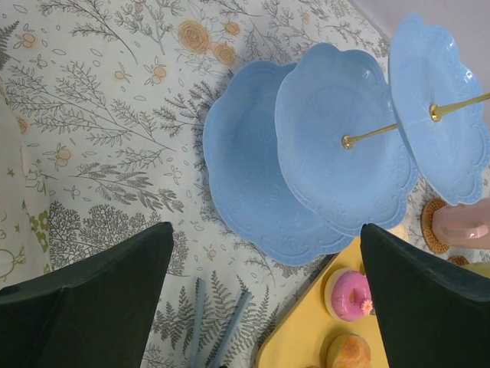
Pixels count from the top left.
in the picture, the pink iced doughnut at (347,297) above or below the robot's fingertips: below
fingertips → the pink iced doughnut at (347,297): 0.311 metres
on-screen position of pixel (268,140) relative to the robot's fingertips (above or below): above
